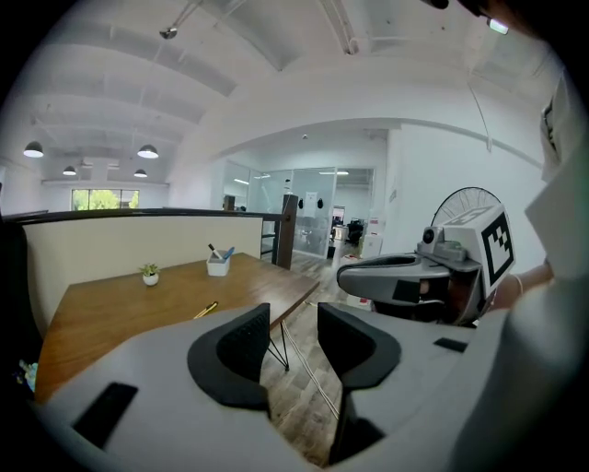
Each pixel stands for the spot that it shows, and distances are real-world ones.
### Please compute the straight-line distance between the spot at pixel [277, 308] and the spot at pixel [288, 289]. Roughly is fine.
5 inches

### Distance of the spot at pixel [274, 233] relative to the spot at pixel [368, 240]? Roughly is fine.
65 inches

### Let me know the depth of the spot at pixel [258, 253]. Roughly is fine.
47 inches

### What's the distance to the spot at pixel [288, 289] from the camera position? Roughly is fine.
22 inches

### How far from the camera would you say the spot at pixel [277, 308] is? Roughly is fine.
17 inches

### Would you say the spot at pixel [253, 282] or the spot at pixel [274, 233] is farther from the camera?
the spot at pixel [274, 233]

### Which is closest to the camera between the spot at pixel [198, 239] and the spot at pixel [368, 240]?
the spot at pixel [198, 239]

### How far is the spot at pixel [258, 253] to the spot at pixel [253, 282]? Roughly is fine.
25 inches

